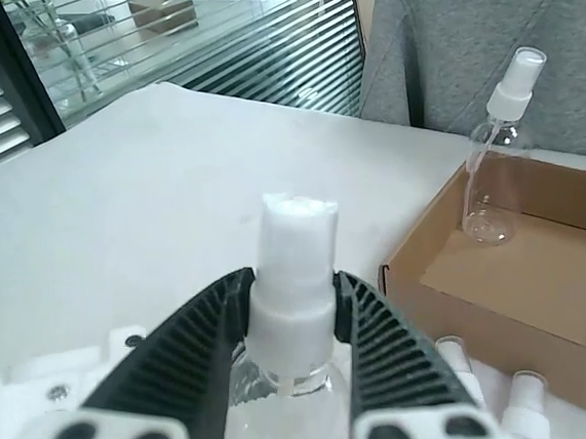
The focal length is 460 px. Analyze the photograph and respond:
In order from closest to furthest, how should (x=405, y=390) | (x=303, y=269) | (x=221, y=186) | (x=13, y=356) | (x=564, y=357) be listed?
(x=405, y=390)
(x=303, y=269)
(x=564, y=357)
(x=13, y=356)
(x=221, y=186)

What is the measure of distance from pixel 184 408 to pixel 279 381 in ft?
0.197

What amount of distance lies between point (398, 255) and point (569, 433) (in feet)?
0.510

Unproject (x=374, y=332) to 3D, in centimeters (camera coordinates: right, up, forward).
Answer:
(1.8, -2.5, 10.4)

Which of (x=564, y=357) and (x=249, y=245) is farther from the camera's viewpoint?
(x=249, y=245)

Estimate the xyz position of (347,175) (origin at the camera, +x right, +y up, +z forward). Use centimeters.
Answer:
(6.4, 5.1, 54.2)

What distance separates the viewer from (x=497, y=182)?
38.8cm

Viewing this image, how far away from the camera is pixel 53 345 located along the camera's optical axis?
399mm

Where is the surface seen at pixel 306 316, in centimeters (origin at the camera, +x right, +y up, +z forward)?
(0.4, -2.6, 12.5)

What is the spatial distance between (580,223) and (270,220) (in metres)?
0.407

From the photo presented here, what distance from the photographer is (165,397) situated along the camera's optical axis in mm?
87

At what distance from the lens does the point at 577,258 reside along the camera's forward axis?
1.315ft

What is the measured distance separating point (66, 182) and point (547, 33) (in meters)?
0.581

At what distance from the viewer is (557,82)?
18.64 inches

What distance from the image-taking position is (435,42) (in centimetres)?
52.0

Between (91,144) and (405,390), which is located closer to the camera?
(405,390)

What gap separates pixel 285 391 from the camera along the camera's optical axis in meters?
0.144

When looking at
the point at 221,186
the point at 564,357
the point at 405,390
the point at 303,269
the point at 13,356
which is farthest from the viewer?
the point at 221,186

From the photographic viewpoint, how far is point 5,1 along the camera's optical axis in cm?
69.4

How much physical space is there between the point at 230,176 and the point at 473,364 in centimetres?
35.0

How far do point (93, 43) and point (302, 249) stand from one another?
33.92 inches

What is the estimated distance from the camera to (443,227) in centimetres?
41.0

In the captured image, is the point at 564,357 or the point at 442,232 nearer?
the point at 564,357
